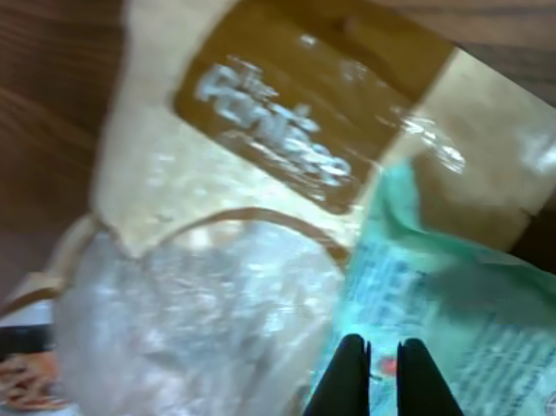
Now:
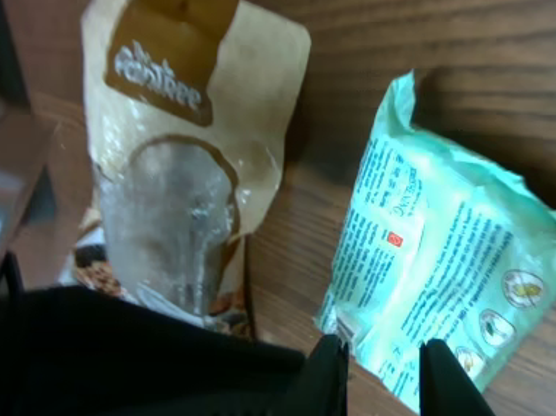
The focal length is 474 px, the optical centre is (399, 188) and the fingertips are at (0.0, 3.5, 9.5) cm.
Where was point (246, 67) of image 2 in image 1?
[454, 149]
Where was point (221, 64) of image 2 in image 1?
[410, 134]
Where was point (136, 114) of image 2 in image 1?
[214, 166]
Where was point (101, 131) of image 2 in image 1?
[137, 177]
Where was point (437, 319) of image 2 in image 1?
out of view
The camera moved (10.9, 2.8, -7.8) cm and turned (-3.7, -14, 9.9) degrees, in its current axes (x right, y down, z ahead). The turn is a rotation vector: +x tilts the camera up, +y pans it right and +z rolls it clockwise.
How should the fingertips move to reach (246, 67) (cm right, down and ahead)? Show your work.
In image 1: (454, 149)
Lens distortion: small
Corrected for the turn = (454, 149) rotated by (3.7, 14, -9.9) degrees = (567, 95)
Parallax in x = 567 - 246 = 321 px
Pixels from centre = 567 - 399 = 168 px
Depth = (focal length * move right - pixels from centre * move ahead) / parallax = (474 * 10.9 - 168 * (-7.8)) / 321 = (5166.6 - (-1310.4)) / 321 = 6477 / 321 = 20.2 cm
Right of the camera = (x - centre x) * depth / focal length = (246 - 399) * 20.2 / 474 = -6.5 cm
Down from the camera = (y - centre y) * depth / focal length = (67 - 188) * 20.2 / 474 = -5.2 cm
From the fingertips = (right, down, depth) - fingertips = (-6.5, -5.2, 20.2) - (0.0, 3.5, 9.5) = (-6.5, -8.7, 10.7) cm
Between the fingers? no
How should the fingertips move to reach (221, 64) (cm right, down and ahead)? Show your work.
In image 1: (410, 134)
Lens distortion: small
Corrected for the turn = (410, 134) rotated by (3.7, 14, -9.9) degrees = (516, 89)
Parallax in x = 516 - 221 = 295 px
Pixels from centre = 516 - 399 = 117 px
Depth = (focal length * move right - pixels from centre * move ahead) / parallax = (474 * 10.9 - 117 * (-7.8)) / 295 = (5166.6 - (-912.6)) / 295 = 6079.2 / 295 = 20.6 cm
Right of the camera = (x - centre x) * depth / focal length = (221 - 399) * 20.6 / 474 = -7.7 cm
Down from the camera = (y - centre y) * depth / focal length = (64 - 188) * 20.6 / 474 = -5.4 cm
From the fingertips = (right, down, depth) - fingertips = (-7.7, -5.4, 20.6) - (0.0, 3.5, 9.5) = (-7.7, -8.9, 11.1) cm
Between the fingers? no
